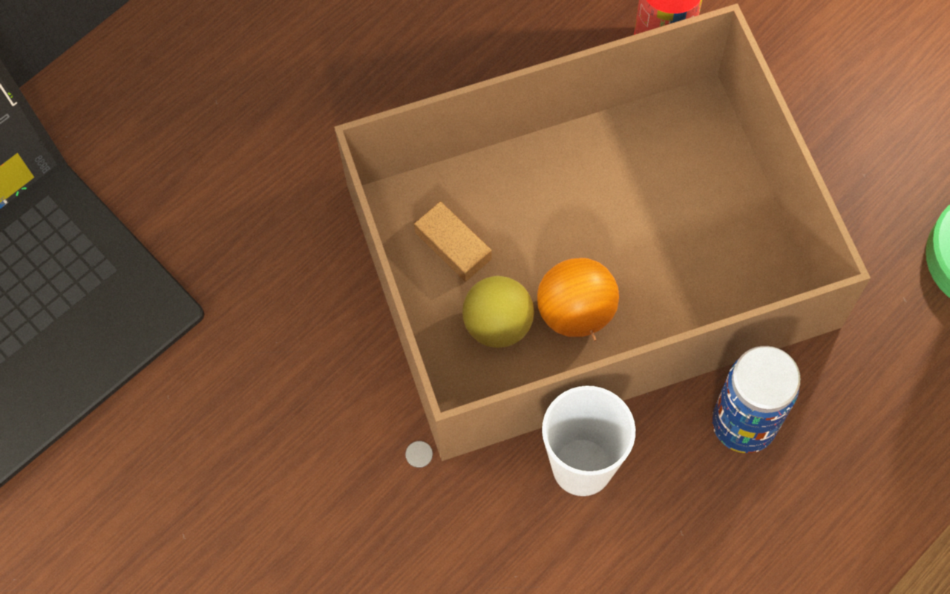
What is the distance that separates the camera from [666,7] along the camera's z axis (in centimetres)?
138.7

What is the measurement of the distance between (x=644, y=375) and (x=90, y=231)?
0.56m

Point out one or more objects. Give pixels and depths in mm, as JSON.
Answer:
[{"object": "coin", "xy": [418, 454], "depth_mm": 1350}, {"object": "jar", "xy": [755, 399], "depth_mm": 1228}]

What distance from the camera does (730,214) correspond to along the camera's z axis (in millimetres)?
1435

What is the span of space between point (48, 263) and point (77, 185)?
3.38 inches

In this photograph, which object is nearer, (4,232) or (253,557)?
(253,557)

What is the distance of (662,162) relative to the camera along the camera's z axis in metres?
1.46

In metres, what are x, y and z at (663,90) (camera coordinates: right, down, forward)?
(0.192, -0.209, 1.488)

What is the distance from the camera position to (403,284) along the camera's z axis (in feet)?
4.64

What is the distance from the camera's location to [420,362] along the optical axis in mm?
1259

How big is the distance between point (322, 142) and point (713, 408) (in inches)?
18.54

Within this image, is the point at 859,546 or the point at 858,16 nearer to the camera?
the point at 859,546

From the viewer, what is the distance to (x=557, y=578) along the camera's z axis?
1306 mm

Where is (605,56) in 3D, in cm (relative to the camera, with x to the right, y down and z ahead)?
(12.3, -22.7, 138.4)

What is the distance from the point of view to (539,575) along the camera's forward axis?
51.45 inches

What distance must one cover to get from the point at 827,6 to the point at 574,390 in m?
0.55

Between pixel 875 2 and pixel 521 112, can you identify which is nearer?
pixel 521 112

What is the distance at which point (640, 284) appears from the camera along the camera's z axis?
1.41 meters
